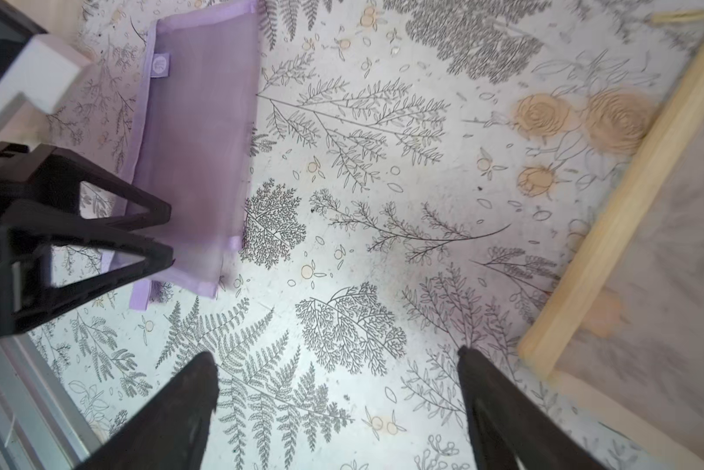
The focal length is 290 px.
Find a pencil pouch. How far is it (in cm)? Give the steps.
Position in the image: (200, 142)
Edge pixels: (172, 284), (201, 9)
Span in pixels = √((201 - 172)² + (284 - 9)²) = 277 px
True span ≈ 24.8 cm
Depth = focal length · true span / span in pixels = 290 · 24.8 / 277 = 26.0 cm
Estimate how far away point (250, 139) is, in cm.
24.7
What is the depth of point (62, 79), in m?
0.154
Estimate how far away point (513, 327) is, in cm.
17.0
